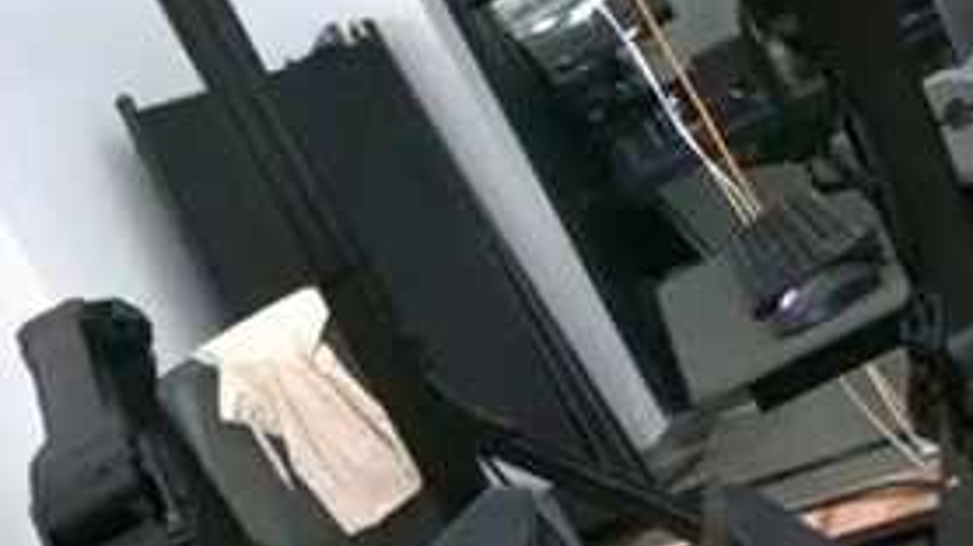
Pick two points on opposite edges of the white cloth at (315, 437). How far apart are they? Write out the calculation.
True span ≈ 42.6 cm
Opposite edges: (251, 321), (365, 526)
Apparent span = √((365 − 251)² + (526 − 321)²) = 235 px
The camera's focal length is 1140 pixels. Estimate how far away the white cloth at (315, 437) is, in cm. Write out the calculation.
Distance = focal length × true span / apparent span = 1140 × 42.6 / 235 = 206.7 cm
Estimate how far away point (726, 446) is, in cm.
337.6
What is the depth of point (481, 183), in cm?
373.0
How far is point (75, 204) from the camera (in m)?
3.256
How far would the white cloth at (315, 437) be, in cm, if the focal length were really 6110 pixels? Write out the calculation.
Distance = focal length × true span / apparent span = 6110 × 42.6 / 235 = 1107.6 cm
